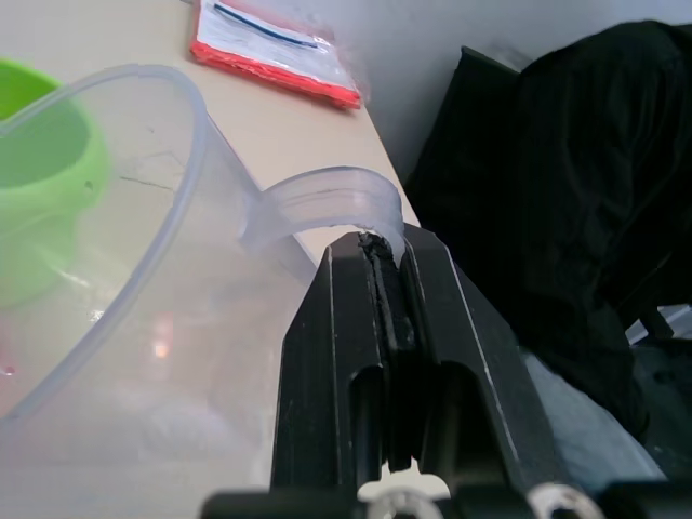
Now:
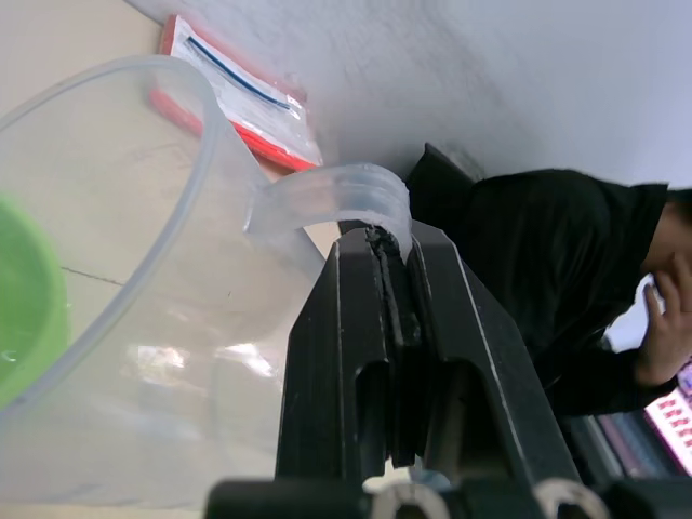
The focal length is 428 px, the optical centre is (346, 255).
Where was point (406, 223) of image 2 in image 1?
on the gripper
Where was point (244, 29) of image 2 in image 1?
out of view
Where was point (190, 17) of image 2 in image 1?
out of view
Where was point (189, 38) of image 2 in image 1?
[215, 5]
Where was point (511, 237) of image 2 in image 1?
[563, 109]
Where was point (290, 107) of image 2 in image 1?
[317, 45]
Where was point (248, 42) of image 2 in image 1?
out of view
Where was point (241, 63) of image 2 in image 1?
[265, 17]
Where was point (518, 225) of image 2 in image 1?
[568, 95]
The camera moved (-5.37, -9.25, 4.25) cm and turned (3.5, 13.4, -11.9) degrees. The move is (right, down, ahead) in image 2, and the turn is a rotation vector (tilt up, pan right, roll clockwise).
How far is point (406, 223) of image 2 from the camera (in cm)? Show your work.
In image 1: it moves with the camera, so can't triangulate
Depth: about 7.8 cm
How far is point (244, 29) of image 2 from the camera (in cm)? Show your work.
In image 1: out of view, so can't triangulate
Depth: about 57.9 cm
